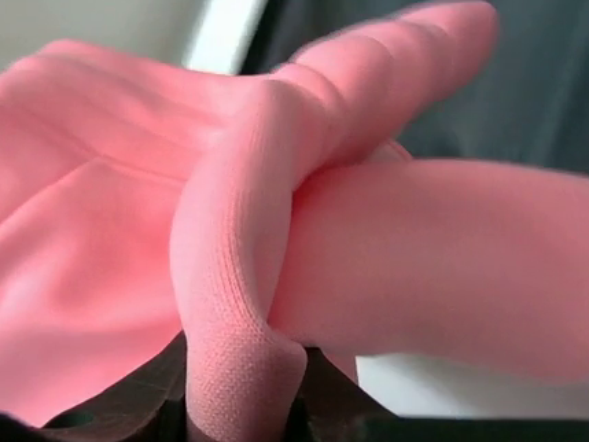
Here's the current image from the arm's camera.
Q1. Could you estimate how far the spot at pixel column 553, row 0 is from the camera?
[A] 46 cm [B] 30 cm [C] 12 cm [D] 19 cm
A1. [A]

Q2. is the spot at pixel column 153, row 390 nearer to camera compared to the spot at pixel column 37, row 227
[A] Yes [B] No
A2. [A]

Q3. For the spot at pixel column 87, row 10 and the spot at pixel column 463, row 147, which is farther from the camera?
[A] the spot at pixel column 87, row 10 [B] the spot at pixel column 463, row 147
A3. [A]

